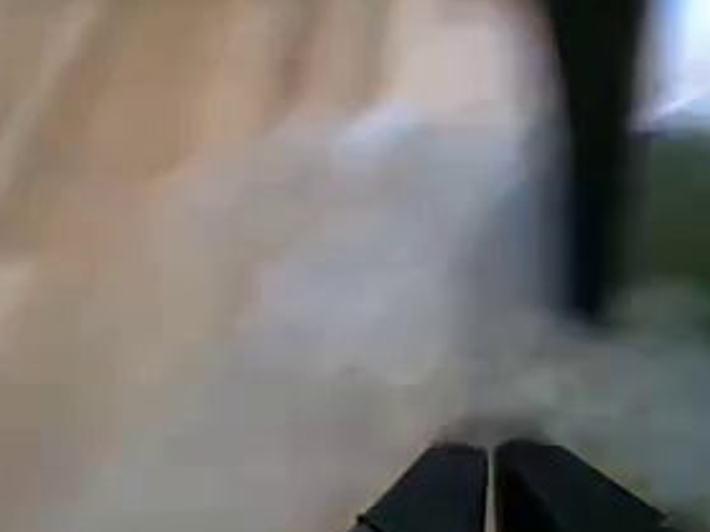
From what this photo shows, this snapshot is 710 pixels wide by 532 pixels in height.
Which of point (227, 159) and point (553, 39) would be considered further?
point (227, 159)

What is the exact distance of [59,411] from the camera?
26.9 cm

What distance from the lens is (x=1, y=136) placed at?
36.9 centimetres

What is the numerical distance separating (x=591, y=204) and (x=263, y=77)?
26.3 centimetres

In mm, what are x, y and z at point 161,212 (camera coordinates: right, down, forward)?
(-74, -20, 325)

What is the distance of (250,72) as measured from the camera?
38.0cm

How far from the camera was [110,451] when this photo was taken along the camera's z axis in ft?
0.842

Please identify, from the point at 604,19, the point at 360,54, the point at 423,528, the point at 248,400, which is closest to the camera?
the point at 423,528

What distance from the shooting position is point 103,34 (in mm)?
415

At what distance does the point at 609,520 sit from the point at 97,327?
24.5 cm

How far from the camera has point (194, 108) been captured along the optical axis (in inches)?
14.45

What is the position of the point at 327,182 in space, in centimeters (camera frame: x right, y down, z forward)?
(-1.0, -3.2, 32.4)

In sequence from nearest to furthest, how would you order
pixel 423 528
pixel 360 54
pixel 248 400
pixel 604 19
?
pixel 423 528, pixel 604 19, pixel 248 400, pixel 360 54

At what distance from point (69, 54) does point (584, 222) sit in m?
0.331

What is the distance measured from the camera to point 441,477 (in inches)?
3.27

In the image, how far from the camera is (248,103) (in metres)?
0.365

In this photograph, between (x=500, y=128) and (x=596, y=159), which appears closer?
(x=596, y=159)

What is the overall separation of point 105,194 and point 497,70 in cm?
17.1

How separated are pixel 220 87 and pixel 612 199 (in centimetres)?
26.8

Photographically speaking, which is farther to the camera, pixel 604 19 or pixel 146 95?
pixel 146 95

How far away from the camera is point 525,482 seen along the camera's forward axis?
0.268 feet

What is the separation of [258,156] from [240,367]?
0.105 m

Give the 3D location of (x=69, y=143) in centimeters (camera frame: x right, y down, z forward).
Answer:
(-11.9, -5.1, 36.0)
